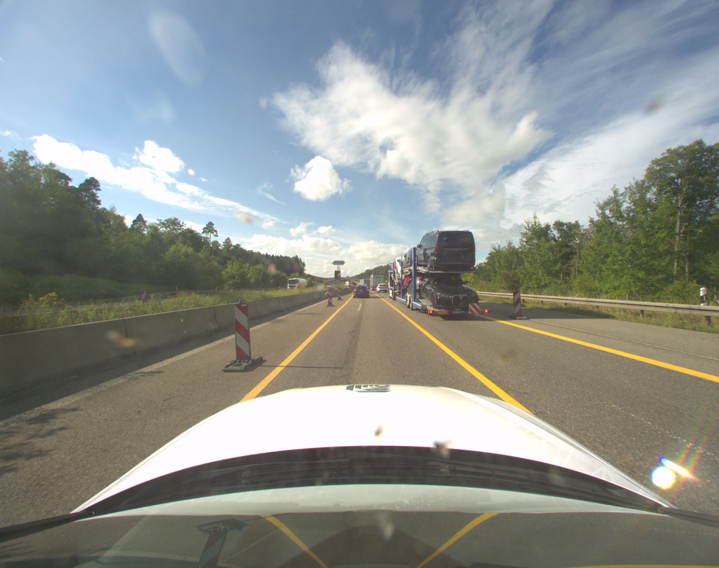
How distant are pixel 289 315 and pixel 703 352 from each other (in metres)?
13.7

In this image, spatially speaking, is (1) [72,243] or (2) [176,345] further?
(1) [72,243]

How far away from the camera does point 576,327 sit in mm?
8895

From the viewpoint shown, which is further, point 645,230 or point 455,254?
point 645,230

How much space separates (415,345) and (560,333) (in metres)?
4.63

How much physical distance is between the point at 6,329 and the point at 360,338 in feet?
21.5

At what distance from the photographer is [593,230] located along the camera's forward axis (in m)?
23.7

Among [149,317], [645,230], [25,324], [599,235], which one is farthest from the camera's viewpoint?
[599,235]

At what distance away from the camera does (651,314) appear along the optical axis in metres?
10.3

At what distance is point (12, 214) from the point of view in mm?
33299

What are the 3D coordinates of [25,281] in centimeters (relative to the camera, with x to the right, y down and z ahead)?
(-2974, -9, 2362)

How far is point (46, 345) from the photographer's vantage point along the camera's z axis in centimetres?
457

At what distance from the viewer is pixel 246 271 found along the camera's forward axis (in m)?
60.2

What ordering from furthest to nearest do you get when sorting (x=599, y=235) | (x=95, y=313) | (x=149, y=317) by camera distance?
(x=599, y=235) → (x=149, y=317) → (x=95, y=313)

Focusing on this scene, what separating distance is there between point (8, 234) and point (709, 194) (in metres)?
107

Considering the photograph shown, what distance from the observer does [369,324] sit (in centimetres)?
1037

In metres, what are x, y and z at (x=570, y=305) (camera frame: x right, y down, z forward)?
(10.78, 1.20, 14.06)

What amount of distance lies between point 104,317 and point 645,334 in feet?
46.0

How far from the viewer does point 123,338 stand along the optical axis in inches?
236

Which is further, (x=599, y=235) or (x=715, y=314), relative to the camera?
(x=599, y=235)

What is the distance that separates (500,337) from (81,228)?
197ft

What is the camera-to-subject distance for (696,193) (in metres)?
47.0

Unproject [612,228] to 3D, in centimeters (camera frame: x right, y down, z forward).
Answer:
(2062, -445, 2239)
